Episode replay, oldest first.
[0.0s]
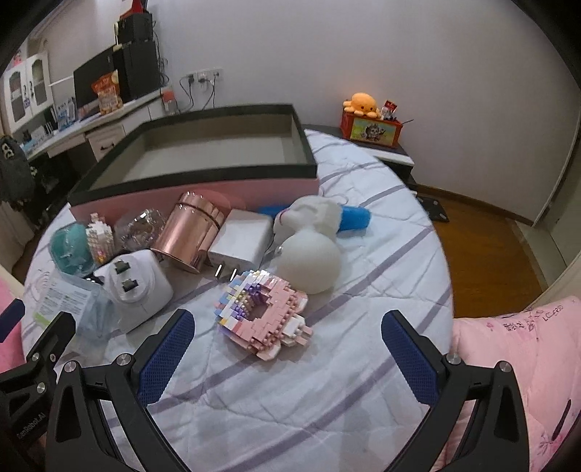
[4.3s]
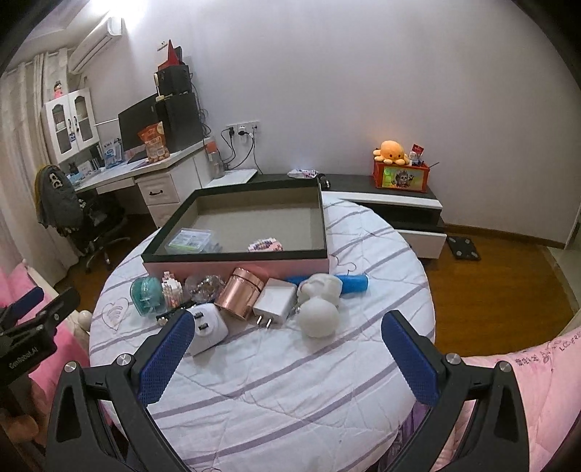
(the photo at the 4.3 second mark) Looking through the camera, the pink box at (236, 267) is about 290 mm away.
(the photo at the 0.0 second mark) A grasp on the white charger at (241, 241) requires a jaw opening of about 41 mm.
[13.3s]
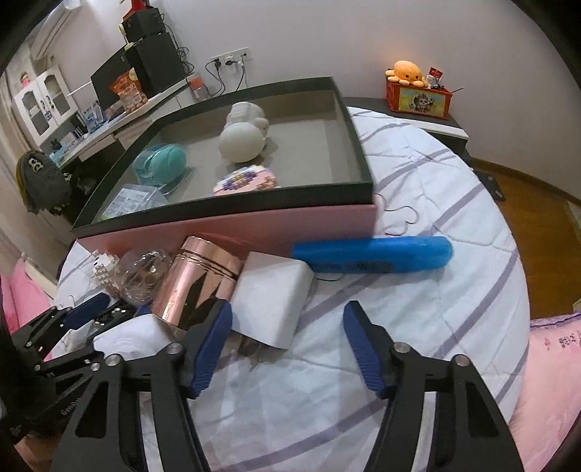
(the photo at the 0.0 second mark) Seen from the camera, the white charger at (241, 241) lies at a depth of 171 mm.
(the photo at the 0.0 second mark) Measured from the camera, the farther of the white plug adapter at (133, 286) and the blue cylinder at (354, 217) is the blue cylinder.
